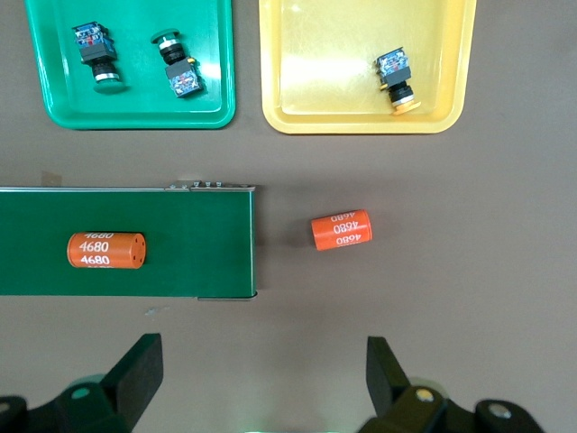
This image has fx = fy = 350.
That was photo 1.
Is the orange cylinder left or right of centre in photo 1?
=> left
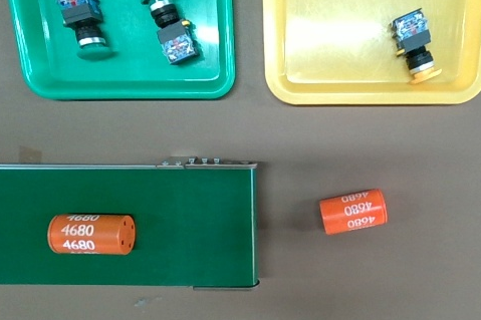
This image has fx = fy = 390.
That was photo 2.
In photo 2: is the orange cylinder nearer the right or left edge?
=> left
